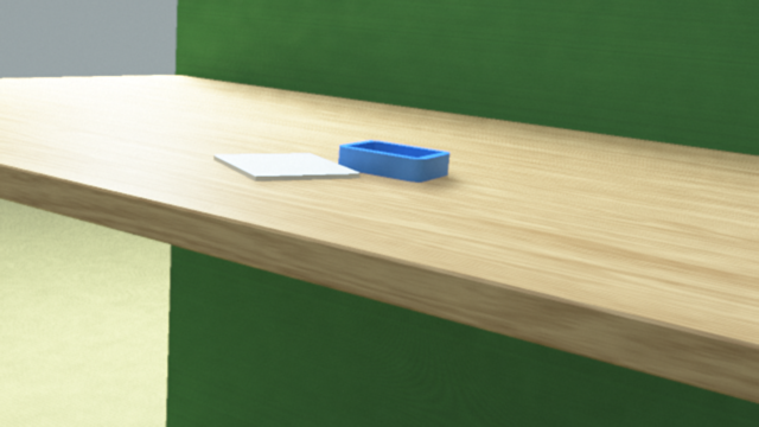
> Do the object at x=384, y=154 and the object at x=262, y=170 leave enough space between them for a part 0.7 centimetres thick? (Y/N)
N
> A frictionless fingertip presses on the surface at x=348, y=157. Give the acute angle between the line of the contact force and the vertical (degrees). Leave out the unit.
90
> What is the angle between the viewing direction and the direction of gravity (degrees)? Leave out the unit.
77
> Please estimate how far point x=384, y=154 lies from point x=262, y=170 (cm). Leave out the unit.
11.4
